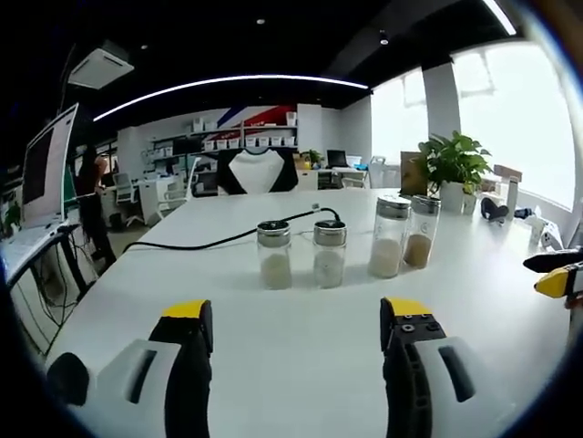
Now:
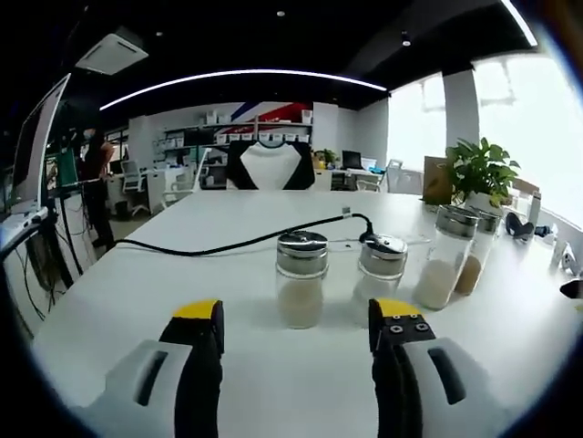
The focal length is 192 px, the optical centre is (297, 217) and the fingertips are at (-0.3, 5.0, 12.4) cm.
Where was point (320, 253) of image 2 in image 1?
[284, 231]
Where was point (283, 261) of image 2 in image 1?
[262, 239]
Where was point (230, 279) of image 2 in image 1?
[227, 262]
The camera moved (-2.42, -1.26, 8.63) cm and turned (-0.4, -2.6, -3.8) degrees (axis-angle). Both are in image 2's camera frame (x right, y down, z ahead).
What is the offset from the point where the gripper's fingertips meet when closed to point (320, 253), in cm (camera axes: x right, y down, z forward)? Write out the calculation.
Same point in image 1: (284, 231)
Lens distortion: small
Without the rotation = (284, 231) rotated by (0.4, 2.6, 3.8) degrees = (292, 229)
Parallax in x = 292 - 320 = -28 px
Pixels from centre = 292 - 297 = -5 px
Depth = (focal length × move right - pixels from centre × move ahead) / parallax = (192 × (-2.42) - (-5) × 8.63) / (-28) = (-464.64 - (-43.15)) / (-28) = -421.49 / (-28) = 15.1 cm
Right of the camera = (x - centre x) × depth / focal length = (320 - 297) × 15.1 / 192 = 1.8 cm
Down from the camera = (y - centre y) × depth / focal length = (253 - 217) × 15.1 / 192 = 2.8 cm
From the fingertips = (right, down, depth) - fingertips = (1.8, 2.8, 15.1) - (-0.3, 5.0, 12.4) = (2.1, -2.2, 2.7) cm
Between the fingers? no
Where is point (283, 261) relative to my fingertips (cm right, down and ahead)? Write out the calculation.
Same point in image 1: (262, 239)
Lens distortion: small
Without the rotation = (262, 239) rotated by (0.4, 2.6, 3.8) degrees = (270, 235)
Parallax in y = 235 - 261 = -26 px
Pixels from centre = 235 - 217 = 18 px
Depth = (focal length × move down - pixels from centre × move ahead) / parallax = (192 × (-1.26) - 18 × 8.63) / (-26) = (-241.92 - 155.34) / (-26) = -397.26 / (-26) = 15.3 cm
Right of the camera = (x - centre x) × depth / focal length = (283 - 297) × 15.3 / 192 = -1.1 cm
Down from the camera = (y - centre y) × depth / focal length = (261 - 217) × 15.3 / 192 = 3.5 cm
From the fingertips = (right, down, depth) - fingertips = (-1.1, 3.5, 15.3) - (-0.3, 5.0, 12.4) = (-0.8, -1.5, 2.9) cm
Between the fingers? no
